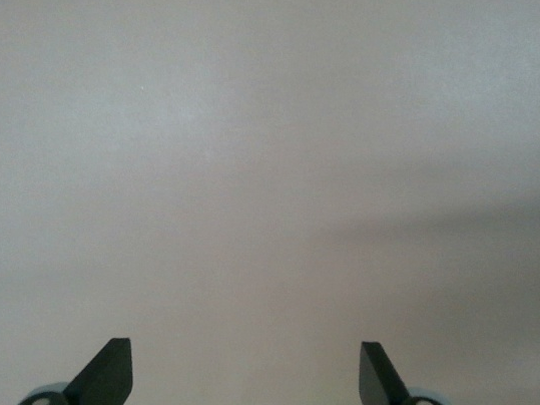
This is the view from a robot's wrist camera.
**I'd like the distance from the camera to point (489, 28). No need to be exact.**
550 millimetres.

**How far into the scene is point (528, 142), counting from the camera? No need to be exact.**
573 millimetres.

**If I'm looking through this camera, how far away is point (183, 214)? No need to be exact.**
613 millimetres.

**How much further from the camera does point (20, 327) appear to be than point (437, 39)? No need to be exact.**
101 millimetres.

